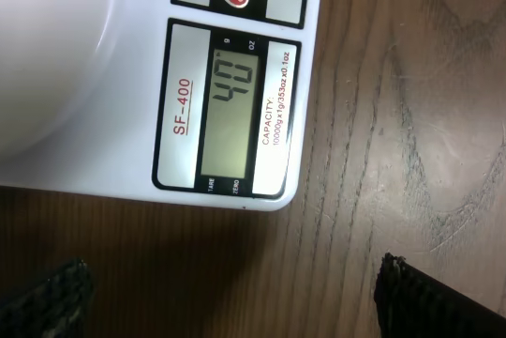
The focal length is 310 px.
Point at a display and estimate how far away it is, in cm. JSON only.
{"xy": [231, 95], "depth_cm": 12.7}
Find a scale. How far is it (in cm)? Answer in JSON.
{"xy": [165, 122], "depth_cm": 12.3}
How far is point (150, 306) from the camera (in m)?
0.149
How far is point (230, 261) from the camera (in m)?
0.149
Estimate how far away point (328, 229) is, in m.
0.152
